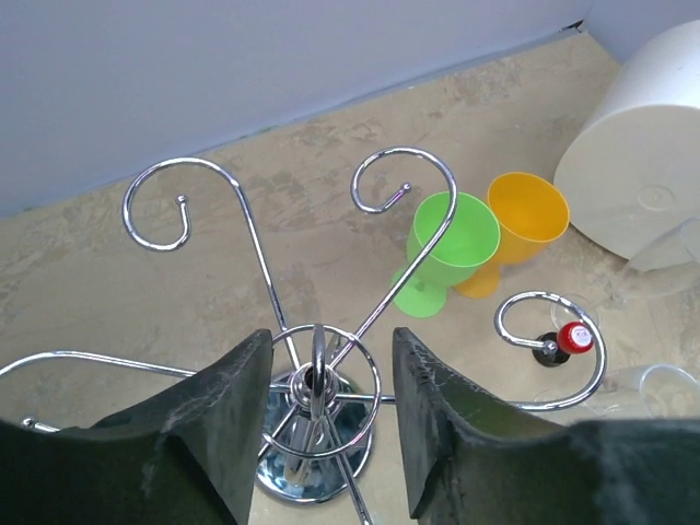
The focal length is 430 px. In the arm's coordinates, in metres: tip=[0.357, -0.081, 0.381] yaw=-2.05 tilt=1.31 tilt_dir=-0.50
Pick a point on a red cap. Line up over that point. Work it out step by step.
Red cap: pixel (574, 339)
Where the gripper would land: (319, 440)
Offset right in the image ~ 0.278 m
Offset up in the image ~ 0.098 m
Image right, in the arm's axes = (cos(yaw), sin(yaw)) = (cos(-2.05), sin(-2.05)) = (-0.461, -0.887)
Image up, in the arm's axes = (-sin(yaw), cos(yaw)) = (0.887, -0.461)
Move = offset right * image right + offset up * image up = 0.278 * (-0.461, -0.887) + 0.098 * (0.887, -0.461) = (-0.041, -0.292) m
New position = tip + move = (0.357, -0.081) + (-0.041, -0.292) = (0.316, -0.373) m
Length of the move = sqrt((-0.041)**2 + (-0.292)**2) = 0.295 m
Lined up before moving (within 0.02 m)? 0.295 >= 0.02, so no
